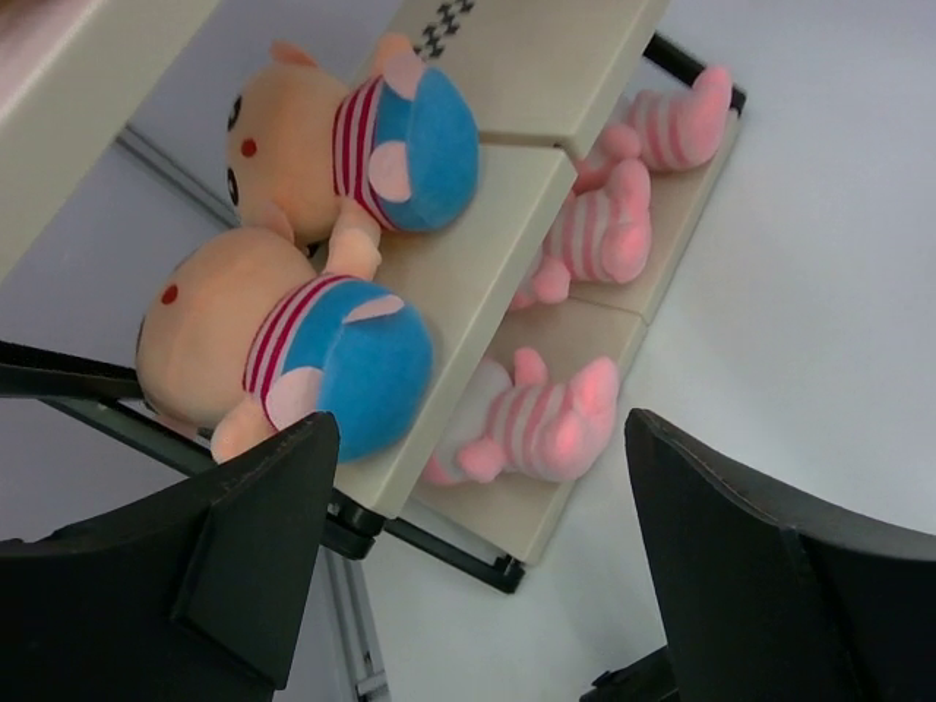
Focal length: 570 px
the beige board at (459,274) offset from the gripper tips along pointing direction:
0.163 m
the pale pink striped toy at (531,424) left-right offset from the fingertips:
0.038 m right
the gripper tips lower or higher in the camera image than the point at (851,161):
lower
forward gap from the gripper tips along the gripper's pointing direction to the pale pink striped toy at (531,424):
0.147 m
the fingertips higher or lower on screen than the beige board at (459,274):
lower
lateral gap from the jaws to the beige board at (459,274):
0.012 m left
